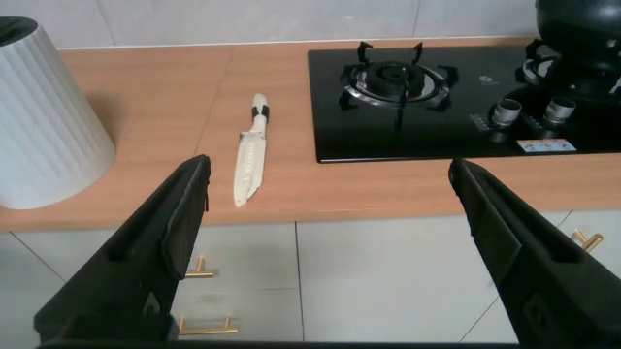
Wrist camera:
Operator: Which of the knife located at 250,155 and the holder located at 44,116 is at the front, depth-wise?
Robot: holder
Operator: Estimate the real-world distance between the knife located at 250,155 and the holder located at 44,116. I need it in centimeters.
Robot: 24.7
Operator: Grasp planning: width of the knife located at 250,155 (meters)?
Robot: 0.042
